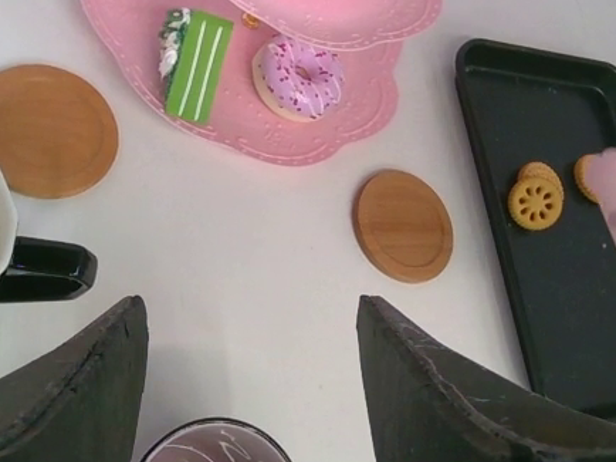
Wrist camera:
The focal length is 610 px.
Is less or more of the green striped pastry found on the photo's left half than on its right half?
More
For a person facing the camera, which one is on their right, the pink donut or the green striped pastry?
The green striped pastry
